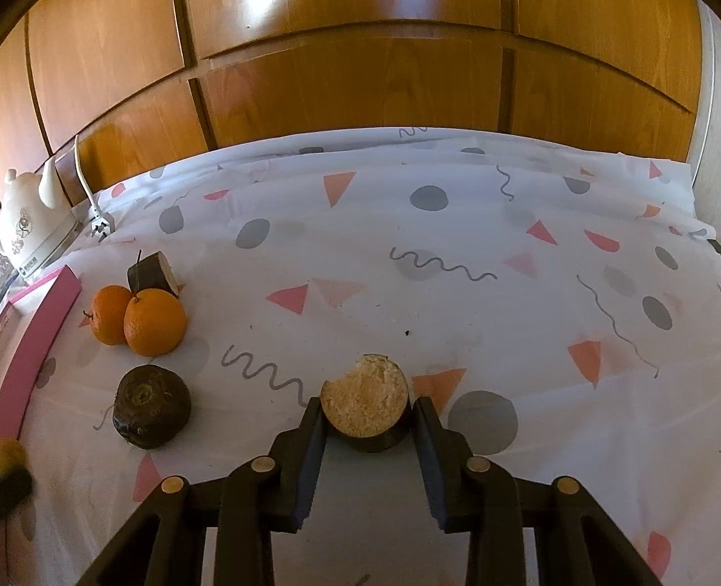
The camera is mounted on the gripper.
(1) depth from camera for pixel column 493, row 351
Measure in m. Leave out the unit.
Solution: 0.135
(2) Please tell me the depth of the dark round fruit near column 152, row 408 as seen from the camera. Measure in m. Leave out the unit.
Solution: 0.103
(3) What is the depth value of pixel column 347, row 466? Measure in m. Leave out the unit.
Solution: 0.103
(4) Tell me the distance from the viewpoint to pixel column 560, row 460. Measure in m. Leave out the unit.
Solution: 0.091
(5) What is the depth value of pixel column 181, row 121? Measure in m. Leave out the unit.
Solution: 0.326
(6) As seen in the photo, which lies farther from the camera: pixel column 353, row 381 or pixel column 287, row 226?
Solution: pixel column 287, row 226
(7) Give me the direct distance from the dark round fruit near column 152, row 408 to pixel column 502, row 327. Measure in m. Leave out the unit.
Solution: 0.170
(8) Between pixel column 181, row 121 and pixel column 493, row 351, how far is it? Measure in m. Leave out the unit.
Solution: 0.455
